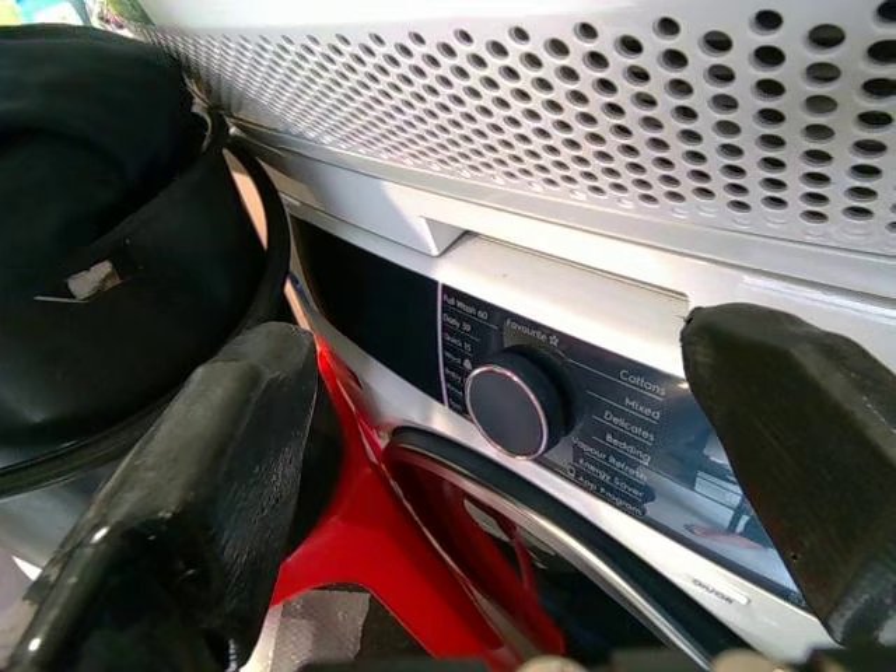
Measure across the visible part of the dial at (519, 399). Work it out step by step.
True size ≈ 4.7 cm
Edge pixels: (489, 358), (553, 445)
Apparent size = √((553 - 489)² + (445 - 358)²) = 108 px
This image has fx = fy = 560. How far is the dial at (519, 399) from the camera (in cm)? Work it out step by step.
Distance from the camera = focal length · true size / apparent size = 560 · 4.7 / 108 = 24.4 cm
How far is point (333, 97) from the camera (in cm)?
19.1
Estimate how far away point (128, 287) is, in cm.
24.6
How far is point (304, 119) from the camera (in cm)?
22.5
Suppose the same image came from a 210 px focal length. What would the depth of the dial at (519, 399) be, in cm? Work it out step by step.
Distance from the camera = focal length · true size / apparent size = 210 · 4.7 / 108 = 9.1 cm
